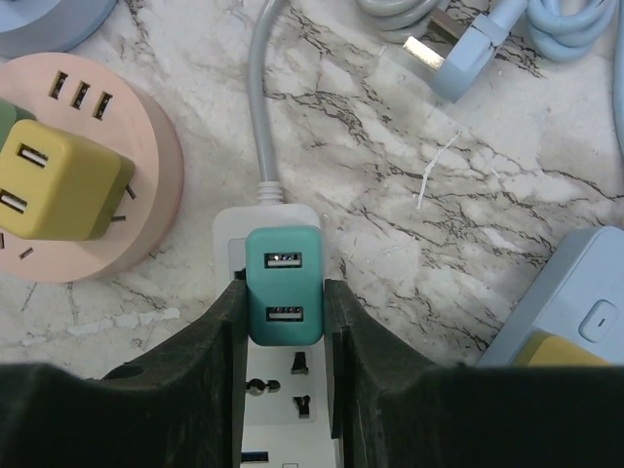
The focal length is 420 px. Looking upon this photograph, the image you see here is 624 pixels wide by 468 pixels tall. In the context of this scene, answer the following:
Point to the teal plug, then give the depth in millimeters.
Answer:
(283, 285), 139 millimeters

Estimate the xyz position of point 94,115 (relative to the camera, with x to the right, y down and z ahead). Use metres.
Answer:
(-0.101, -0.055, 0.194)

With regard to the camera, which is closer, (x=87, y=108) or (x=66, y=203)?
(x=66, y=203)

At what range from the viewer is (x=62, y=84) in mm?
197

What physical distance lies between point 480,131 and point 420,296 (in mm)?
87

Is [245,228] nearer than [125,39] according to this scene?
Yes

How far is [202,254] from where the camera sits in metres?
0.22

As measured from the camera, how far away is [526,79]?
0.680ft

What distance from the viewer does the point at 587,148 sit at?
0.674 ft

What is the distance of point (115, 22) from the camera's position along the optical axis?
222 mm

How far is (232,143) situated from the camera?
21.8 centimetres

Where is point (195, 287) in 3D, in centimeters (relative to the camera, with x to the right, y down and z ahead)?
(-6.1, 2.8, 22.0)

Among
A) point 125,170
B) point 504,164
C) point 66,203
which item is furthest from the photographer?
point 504,164

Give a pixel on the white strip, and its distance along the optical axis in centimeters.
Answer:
[280,393], 18.6 centimeters

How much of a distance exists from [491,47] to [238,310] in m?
0.15

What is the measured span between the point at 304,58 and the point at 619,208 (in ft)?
0.56

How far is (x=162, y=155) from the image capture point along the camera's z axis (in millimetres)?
196

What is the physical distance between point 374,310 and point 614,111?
5.91 inches

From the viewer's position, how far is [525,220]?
20.8cm
